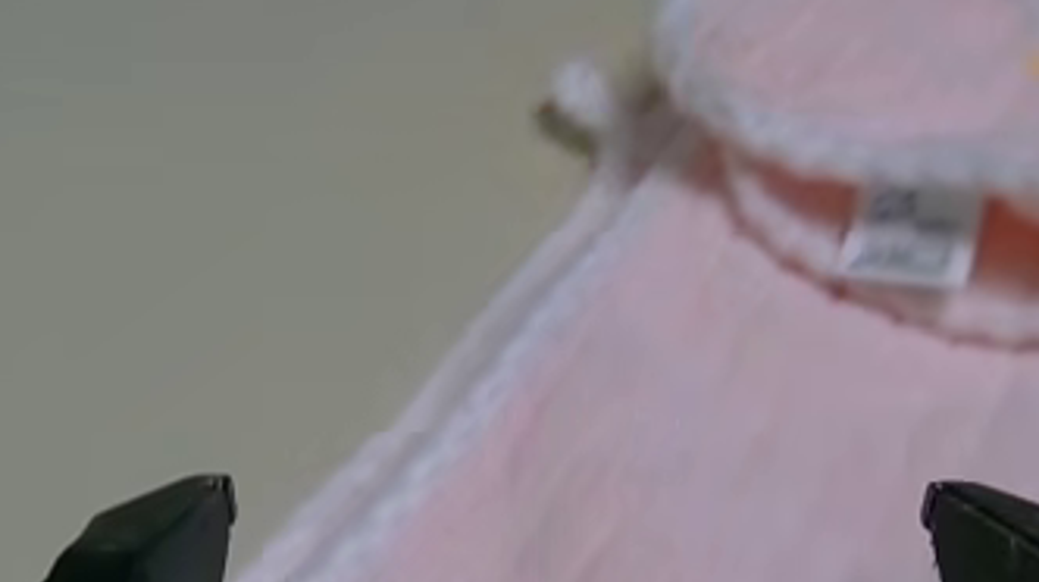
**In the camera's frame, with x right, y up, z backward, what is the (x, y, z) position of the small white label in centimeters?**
(9.6, 3.3, -26.3)

